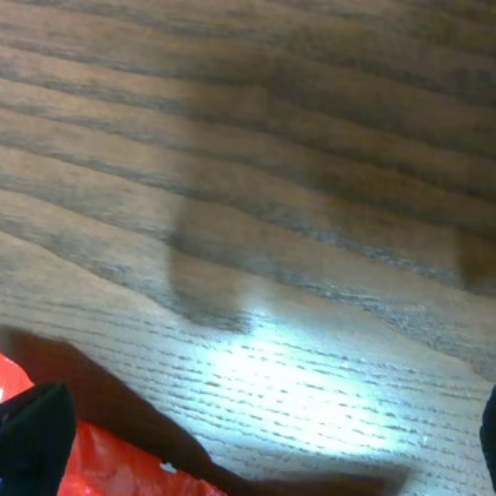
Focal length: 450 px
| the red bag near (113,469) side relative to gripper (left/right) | Left |
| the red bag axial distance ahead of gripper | 0.7 in |
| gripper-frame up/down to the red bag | 1.7 in down |
